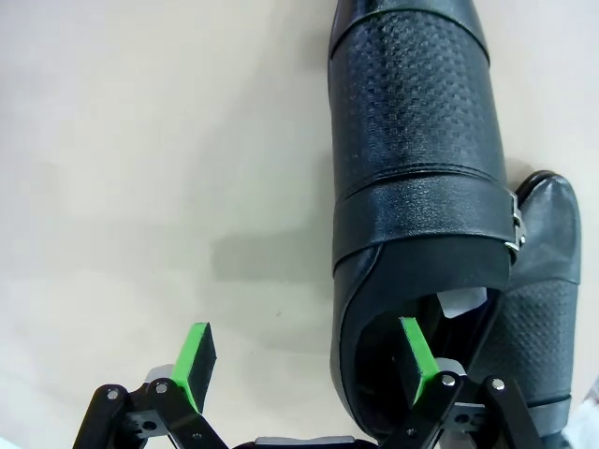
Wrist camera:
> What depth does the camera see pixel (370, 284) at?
111 mm
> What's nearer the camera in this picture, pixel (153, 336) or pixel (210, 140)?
pixel (210, 140)
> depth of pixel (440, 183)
109 mm
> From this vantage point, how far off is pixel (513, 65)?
163 mm
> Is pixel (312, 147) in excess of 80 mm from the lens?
yep
